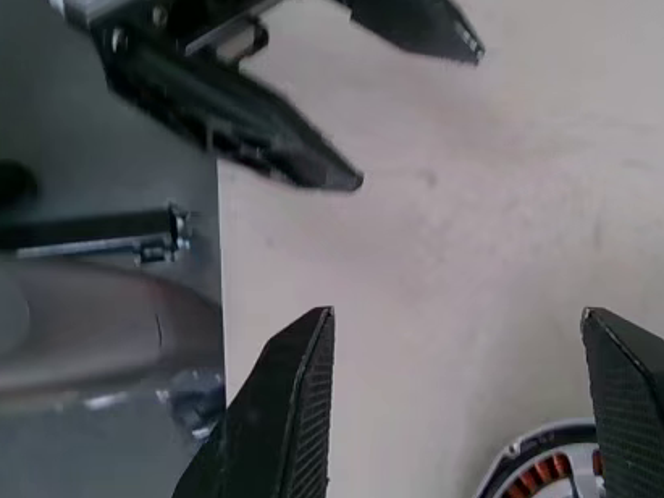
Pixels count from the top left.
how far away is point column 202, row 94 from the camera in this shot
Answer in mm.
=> ~170 mm.
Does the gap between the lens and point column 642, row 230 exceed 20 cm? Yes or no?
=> Yes.
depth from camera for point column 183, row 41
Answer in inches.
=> ~7.6 in.
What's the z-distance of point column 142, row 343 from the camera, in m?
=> ~0.445 m.
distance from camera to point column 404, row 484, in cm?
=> ~21.2 cm.
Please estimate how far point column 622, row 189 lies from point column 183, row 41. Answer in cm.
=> ~18.5 cm.
